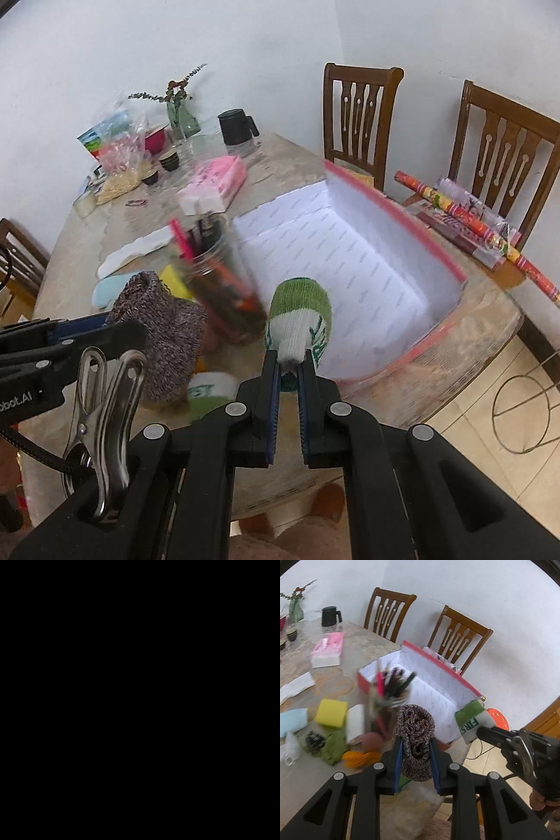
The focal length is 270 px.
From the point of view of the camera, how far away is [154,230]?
1.676 ft

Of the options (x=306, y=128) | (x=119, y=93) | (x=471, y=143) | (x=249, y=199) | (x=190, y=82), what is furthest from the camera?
(x=306, y=128)

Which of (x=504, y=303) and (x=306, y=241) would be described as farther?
(x=306, y=241)

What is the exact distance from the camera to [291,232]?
1.309 ft

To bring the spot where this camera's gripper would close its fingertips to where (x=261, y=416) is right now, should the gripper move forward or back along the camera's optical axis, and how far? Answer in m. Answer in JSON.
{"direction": "back", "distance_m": 0.052}

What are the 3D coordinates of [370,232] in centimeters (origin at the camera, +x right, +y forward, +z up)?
(12.3, 34.1, 6.5)

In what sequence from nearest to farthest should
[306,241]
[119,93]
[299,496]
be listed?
[299,496] < [306,241] < [119,93]

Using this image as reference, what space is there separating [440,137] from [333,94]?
0.52 meters

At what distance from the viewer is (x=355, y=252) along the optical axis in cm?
34.6

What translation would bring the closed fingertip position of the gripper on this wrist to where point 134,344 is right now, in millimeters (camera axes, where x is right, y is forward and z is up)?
(-92, 8, 4)

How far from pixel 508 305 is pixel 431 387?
16.2cm

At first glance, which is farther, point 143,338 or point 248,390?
point 143,338

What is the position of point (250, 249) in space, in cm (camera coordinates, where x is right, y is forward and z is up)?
(-4.5, 39.7, 4.6)

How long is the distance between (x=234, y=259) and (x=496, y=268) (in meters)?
0.75

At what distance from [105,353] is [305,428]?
0.11 metres

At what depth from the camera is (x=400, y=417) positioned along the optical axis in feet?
0.68

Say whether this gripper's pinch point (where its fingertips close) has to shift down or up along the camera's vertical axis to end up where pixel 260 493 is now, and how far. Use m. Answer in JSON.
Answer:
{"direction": "down", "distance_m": 0.155}

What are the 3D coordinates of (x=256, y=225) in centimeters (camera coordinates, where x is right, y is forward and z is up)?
(-3.6, 40.1, 8.3)

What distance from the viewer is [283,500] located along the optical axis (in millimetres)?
178

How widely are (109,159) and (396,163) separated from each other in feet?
4.19

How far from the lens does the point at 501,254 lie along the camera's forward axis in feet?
1.95

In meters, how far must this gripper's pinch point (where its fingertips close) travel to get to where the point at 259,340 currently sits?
0.17

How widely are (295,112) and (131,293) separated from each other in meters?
1.44

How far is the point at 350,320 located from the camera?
28.2 centimetres

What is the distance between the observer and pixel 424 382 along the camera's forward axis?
0.22 m

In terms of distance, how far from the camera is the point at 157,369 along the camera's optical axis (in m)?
0.15

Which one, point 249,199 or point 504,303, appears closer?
point 504,303
